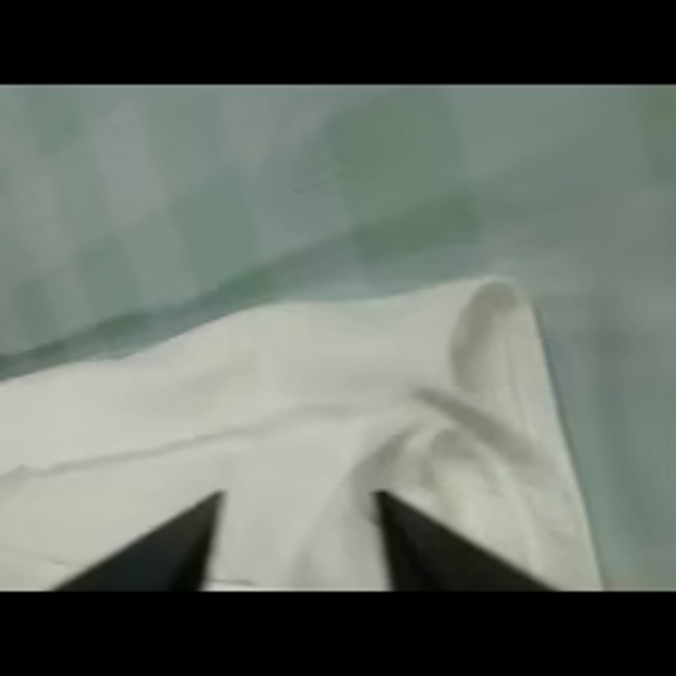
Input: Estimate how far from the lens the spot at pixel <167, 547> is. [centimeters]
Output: The spot at pixel <167, 547> sits about 15.1 cm away.
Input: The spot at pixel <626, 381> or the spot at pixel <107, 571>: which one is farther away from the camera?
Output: The more distant is the spot at pixel <626, 381>.
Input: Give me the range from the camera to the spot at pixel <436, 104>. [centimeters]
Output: The camera is 18.8 cm from the spot at pixel <436, 104>.
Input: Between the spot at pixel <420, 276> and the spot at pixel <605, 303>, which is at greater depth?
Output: I think the spot at pixel <420, 276>.
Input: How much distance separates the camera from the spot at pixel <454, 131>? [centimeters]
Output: About 18.7 cm from the camera.
